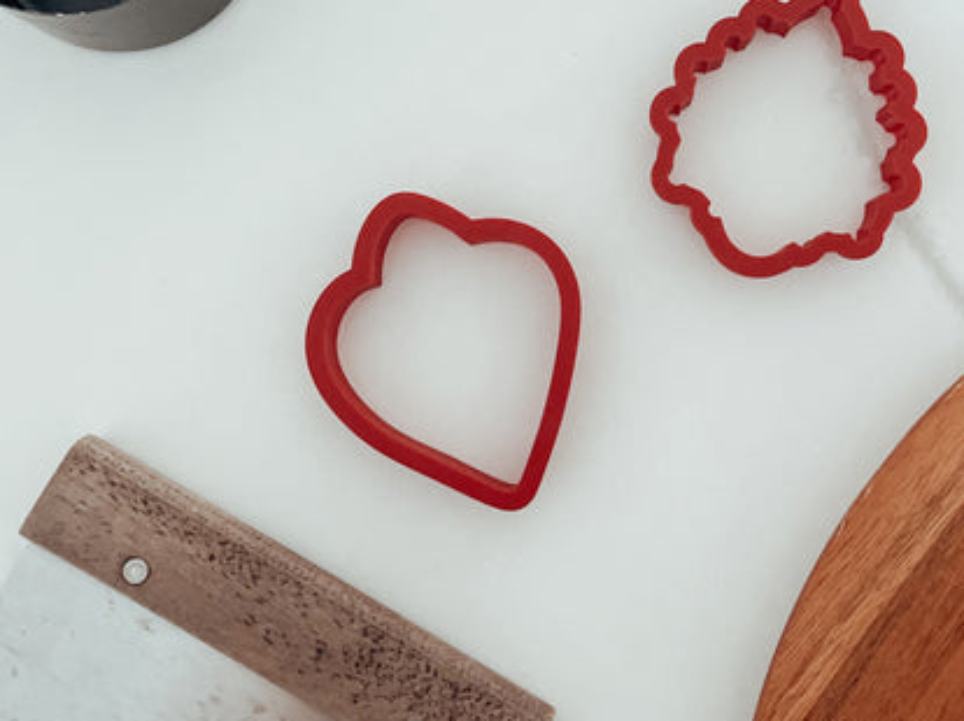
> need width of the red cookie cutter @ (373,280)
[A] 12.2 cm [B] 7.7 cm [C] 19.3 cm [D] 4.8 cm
B
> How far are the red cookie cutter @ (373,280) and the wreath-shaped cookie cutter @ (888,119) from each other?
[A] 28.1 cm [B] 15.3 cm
B
